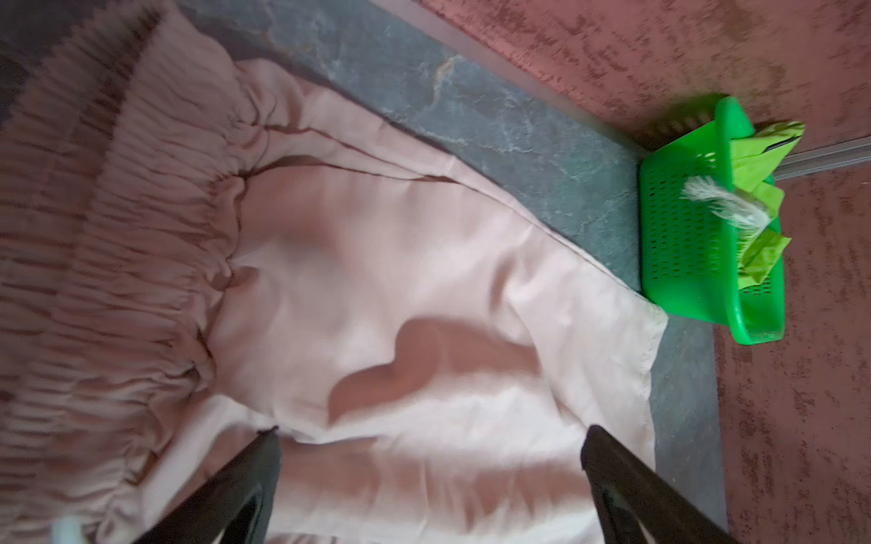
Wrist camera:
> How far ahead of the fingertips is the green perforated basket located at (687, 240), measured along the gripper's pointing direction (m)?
0.266
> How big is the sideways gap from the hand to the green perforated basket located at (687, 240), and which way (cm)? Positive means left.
-30.1
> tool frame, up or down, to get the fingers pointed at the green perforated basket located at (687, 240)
down
